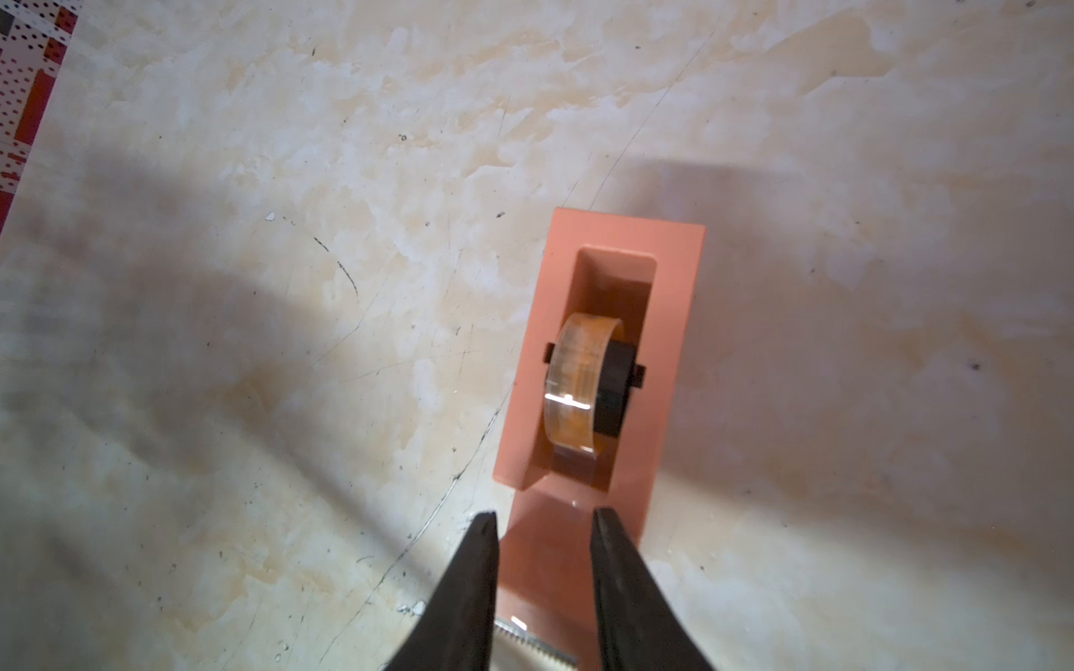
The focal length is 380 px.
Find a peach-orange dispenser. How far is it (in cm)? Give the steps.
Location: (617, 278)
Endpoints: (506, 415), (660, 451)
Size in the image = sqrt((660 - 506)^2 + (451 - 415)^2) = 158 px
True size: about 4.4 cm
Depth = focal length * true size / size in the image = 380 * 4.4 / 158 = 10.6 cm
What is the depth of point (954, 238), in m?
0.131
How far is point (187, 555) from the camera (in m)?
0.220
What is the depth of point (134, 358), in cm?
26.0
